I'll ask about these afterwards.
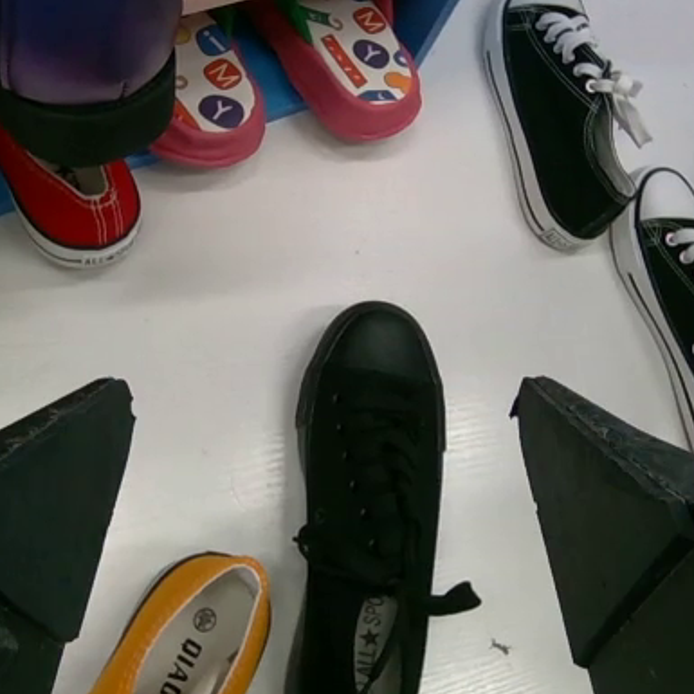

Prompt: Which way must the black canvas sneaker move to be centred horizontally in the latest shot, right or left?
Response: left

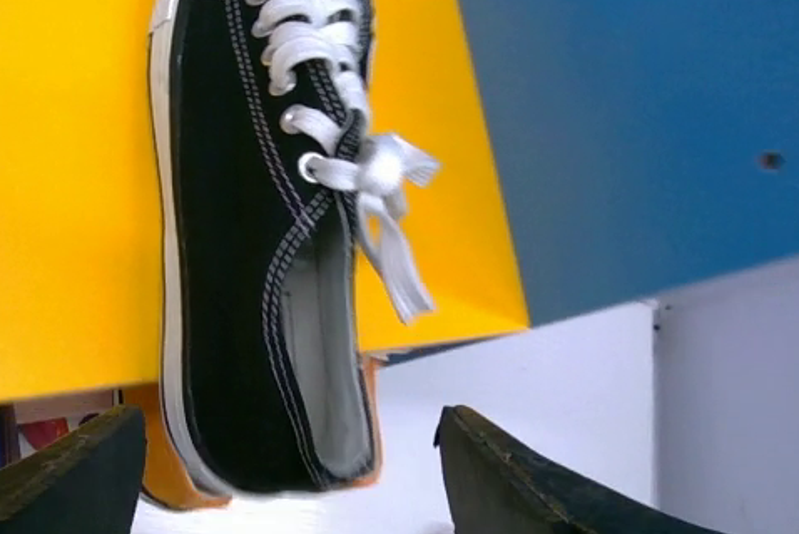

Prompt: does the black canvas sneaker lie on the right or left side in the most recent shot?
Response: left

